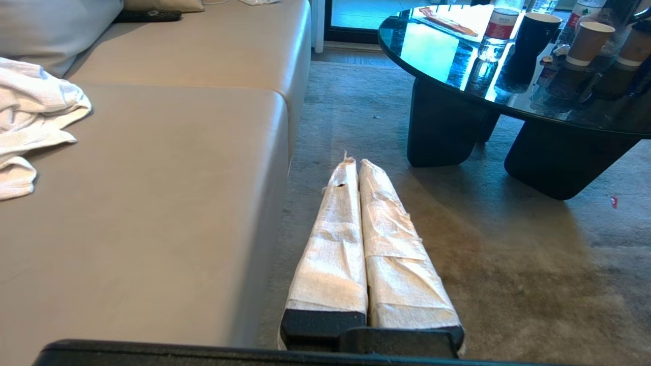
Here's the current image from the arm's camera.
Q1. Camera distance of the surface at x=87, y=295?
A1. Its depth is about 13.4 inches.

Q2. What is the Euclidean distance between the surface at x=59, y=144 and the surface at x=146, y=326?
A2. The distance is about 14.6 inches.

Q3. Distance between the surface at x=583, y=266 and the surface at x=224, y=193 please
A3. About 40.0 inches.

Q4. Distance of the surface at x=58, y=132 from the lens?
A4. Somewhere near 20.4 inches.

Q5. Can you tell if the surface at x=59, y=144 is closer to the camera than the surface at x=583, y=266? Reply YES or NO.
A5. YES.

Q6. Let me know how far beyond the surface at x=169, y=267 the surface at x=224, y=193 sits along the viewing direction.
A6. My estimate is 3.8 inches.

